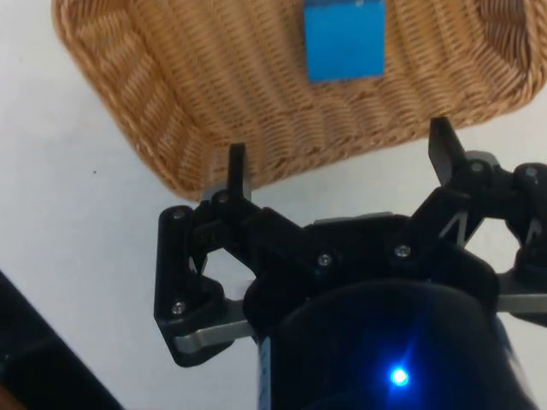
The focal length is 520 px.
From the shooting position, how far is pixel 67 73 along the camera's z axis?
43.0 centimetres

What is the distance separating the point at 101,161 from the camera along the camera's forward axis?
0.481m

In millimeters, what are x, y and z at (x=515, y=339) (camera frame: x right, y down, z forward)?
(271, 141, 592)

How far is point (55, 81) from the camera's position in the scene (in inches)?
17.14

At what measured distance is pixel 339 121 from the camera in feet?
1.324

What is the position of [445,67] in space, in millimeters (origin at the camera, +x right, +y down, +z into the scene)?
(128, -111, 394)

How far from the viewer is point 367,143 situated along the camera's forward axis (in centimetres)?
38.6

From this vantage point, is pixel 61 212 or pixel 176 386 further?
pixel 176 386

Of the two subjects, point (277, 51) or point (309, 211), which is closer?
point (277, 51)

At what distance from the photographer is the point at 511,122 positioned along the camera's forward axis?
1.420ft

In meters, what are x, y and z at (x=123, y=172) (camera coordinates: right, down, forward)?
(-0.142, -0.039, 0.486)

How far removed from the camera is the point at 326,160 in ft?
1.303

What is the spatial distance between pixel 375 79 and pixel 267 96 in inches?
3.36

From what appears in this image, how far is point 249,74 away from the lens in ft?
1.332

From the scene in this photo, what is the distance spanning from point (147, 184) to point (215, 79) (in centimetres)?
13.7

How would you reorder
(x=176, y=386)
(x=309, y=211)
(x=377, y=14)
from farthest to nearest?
(x=176, y=386)
(x=309, y=211)
(x=377, y=14)

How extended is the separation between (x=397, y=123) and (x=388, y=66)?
49 mm

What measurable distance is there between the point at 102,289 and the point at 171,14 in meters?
0.329

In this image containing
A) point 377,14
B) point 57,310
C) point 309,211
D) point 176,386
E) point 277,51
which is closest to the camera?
point 377,14

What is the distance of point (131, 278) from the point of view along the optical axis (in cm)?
57.1

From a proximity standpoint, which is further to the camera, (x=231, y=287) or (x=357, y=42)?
(x=231, y=287)

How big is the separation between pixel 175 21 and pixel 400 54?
0.555 feet

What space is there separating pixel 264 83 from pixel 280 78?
0.044 feet
